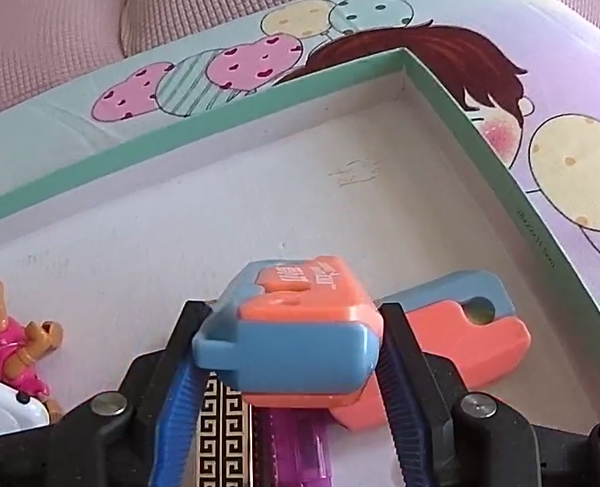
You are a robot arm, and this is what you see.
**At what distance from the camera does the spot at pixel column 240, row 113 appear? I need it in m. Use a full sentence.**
The camera sees the spot at pixel column 240, row 113 at a depth of 0.220 metres.

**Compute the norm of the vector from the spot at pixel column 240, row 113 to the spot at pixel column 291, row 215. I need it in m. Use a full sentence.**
Measured point to point, the spot at pixel column 240, row 113 and the spot at pixel column 291, row 215 are 0.055 metres apart.

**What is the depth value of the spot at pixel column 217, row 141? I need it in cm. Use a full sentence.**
The spot at pixel column 217, row 141 appears at a camera distance of 22.8 centimetres.

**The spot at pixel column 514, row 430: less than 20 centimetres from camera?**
Yes.

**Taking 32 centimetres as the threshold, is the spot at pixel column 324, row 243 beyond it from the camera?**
No.

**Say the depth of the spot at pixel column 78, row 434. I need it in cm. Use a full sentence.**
From the lens, the spot at pixel column 78, row 434 is about 7.0 centimetres away.

